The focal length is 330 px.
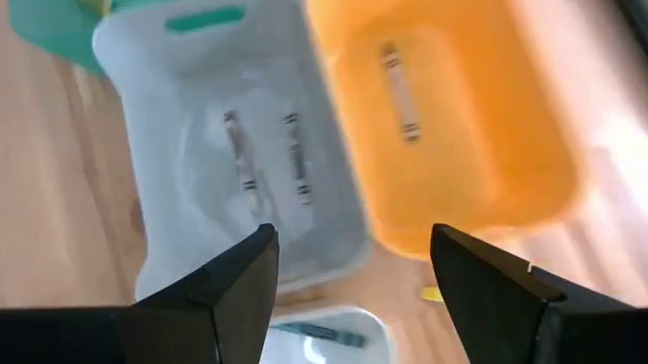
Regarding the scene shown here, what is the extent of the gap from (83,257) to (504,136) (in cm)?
34.8

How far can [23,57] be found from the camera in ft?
0.945

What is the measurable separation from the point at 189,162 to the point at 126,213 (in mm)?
65

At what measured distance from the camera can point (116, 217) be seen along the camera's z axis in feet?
0.884

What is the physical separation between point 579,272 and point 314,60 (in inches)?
10.98

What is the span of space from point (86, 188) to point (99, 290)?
3.27 inches

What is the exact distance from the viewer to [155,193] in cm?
23.5

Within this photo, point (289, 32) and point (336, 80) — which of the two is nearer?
point (289, 32)

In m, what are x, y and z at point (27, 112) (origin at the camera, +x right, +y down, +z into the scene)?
(-0.250, -0.058, 0.280)

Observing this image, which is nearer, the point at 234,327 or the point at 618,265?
the point at 234,327

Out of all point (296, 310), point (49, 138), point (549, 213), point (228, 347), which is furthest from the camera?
point (49, 138)

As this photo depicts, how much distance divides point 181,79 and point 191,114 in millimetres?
30

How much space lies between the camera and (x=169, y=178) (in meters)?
0.264

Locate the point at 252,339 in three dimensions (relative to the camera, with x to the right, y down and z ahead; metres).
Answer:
(-0.017, 0.037, 0.078)

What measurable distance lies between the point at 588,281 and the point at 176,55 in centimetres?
38.6

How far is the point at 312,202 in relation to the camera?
0.274 metres

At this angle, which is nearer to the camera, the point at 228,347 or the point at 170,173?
the point at 228,347

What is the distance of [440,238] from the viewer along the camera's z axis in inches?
3.83

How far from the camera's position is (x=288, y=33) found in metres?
0.259

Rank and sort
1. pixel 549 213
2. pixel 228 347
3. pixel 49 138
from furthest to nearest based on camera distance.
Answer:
1. pixel 49 138
2. pixel 549 213
3. pixel 228 347

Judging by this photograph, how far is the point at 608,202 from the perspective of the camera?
0.287 meters

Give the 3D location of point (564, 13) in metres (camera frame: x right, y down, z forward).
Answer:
(0.235, -0.164, 0.316)

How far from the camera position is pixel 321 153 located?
280mm
